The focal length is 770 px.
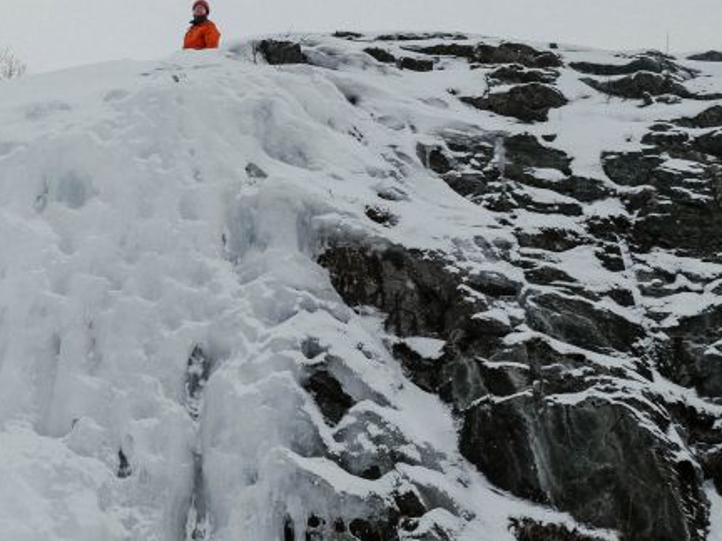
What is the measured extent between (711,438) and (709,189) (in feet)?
14.2

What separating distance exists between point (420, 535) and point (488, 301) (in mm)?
3160

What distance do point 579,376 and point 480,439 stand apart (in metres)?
1.35

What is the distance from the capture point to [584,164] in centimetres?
1250

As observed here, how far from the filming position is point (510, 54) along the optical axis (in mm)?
16080

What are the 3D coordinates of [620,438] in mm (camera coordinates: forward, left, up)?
(8714, -2572, -1695)

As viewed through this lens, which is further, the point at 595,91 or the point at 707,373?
the point at 595,91

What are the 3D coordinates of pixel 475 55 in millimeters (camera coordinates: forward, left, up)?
(15952, -2213, 4334)

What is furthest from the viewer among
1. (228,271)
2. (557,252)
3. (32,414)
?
(557,252)

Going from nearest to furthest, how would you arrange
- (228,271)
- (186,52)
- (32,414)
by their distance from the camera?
1. (32,414)
2. (228,271)
3. (186,52)

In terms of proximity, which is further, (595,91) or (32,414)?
(595,91)

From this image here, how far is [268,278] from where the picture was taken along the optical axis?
9.08 m

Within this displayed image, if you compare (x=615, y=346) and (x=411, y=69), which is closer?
(x=615, y=346)

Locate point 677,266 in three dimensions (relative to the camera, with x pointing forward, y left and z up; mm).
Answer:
(10990, -3980, 92)

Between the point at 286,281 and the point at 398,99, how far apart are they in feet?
17.7

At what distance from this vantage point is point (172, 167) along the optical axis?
9.70 meters

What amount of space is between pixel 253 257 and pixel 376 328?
66.3 inches

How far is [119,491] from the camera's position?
7379mm

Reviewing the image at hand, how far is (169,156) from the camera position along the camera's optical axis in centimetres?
981

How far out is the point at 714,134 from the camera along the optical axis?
13095mm

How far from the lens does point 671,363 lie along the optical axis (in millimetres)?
9852

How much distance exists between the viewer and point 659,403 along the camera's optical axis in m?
9.27

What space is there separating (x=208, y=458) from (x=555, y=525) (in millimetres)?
3458
